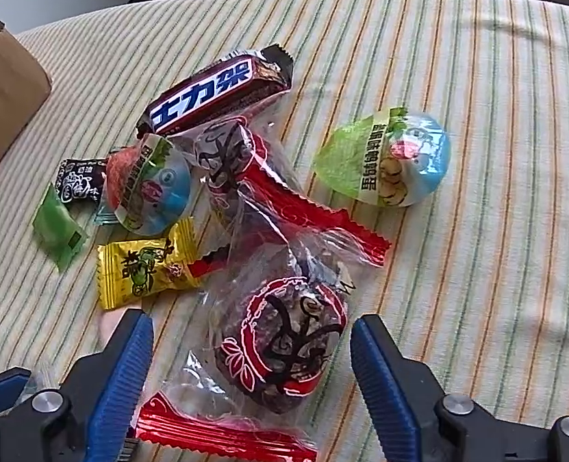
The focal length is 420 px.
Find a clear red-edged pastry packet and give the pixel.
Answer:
(273, 343)

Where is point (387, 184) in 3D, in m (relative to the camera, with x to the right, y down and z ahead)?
(0.034, -0.015, 0.135)

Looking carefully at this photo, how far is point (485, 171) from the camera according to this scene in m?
0.14

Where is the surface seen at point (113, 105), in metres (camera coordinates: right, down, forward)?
(-0.098, -0.073, 0.223)

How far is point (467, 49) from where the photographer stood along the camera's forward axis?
0.17 meters

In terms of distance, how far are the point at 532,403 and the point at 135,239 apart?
0.17 m

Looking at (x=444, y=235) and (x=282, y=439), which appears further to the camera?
(x=444, y=235)

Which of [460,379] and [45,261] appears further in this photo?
[45,261]

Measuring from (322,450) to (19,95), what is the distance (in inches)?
10.77

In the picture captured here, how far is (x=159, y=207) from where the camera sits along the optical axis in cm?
16.4

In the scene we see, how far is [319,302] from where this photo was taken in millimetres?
116

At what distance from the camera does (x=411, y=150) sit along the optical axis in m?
0.13

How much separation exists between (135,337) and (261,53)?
0.476 ft

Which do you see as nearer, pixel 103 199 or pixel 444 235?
pixel 444 235

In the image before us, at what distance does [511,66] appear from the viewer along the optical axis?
158 mm

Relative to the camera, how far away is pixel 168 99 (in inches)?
7.05

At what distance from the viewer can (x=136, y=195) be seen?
165 millimetres

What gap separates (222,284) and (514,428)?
89 mm
